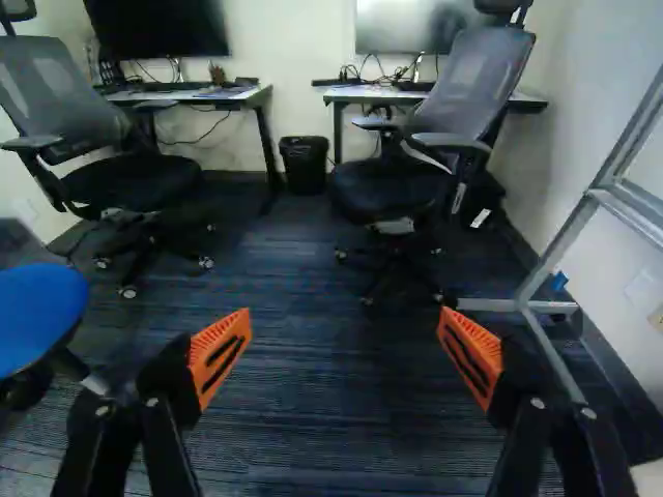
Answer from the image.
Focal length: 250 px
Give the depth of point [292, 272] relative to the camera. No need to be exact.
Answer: 1.39 meters
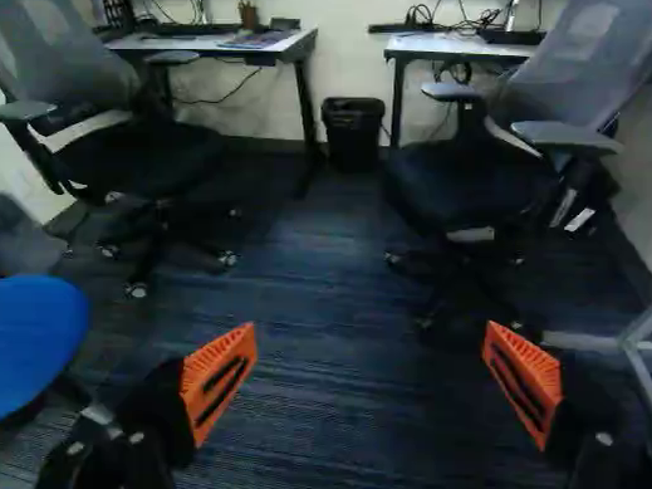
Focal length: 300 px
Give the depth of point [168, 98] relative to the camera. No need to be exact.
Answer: 1.41 meters
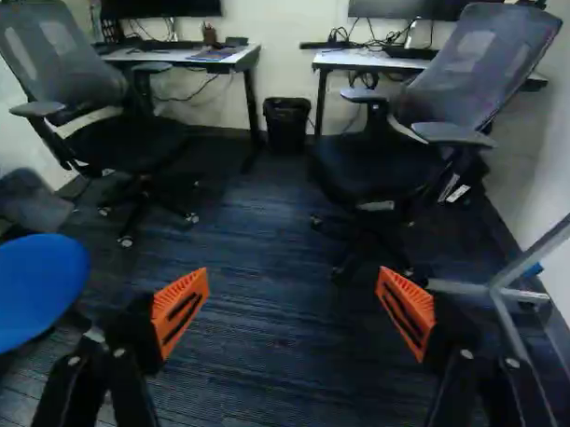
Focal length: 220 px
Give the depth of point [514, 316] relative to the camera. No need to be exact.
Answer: 0.99 meters
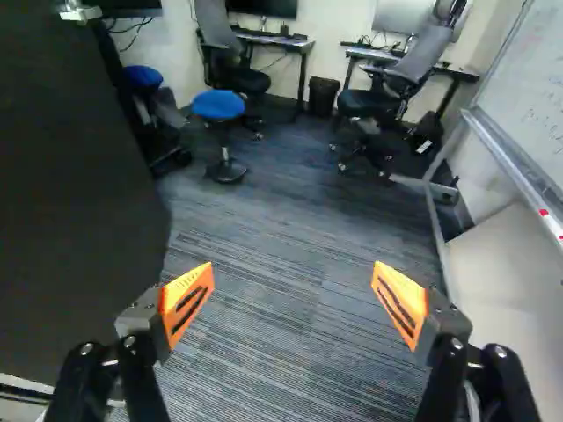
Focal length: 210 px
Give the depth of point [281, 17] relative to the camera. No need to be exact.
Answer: 2.27 meters
